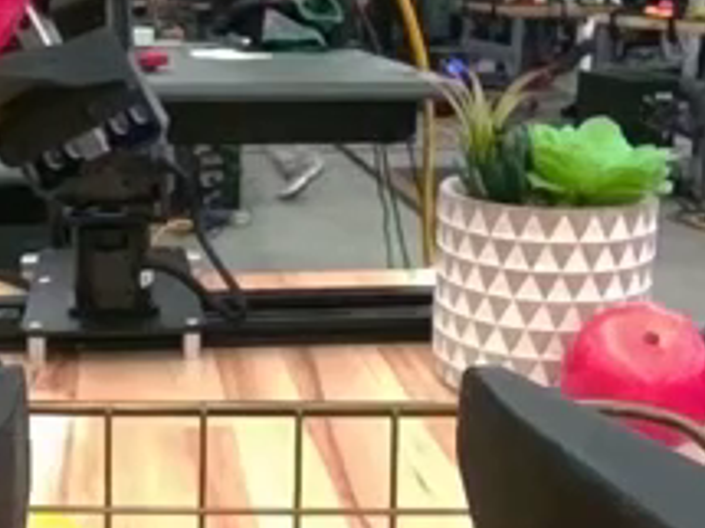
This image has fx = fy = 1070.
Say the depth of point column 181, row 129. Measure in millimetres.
1023 mm

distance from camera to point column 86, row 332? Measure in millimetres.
694 mm

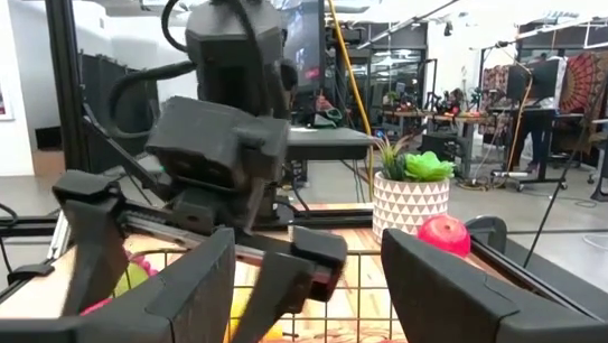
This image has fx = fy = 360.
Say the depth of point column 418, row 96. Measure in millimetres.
5336 mm

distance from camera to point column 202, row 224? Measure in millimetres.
217 mm

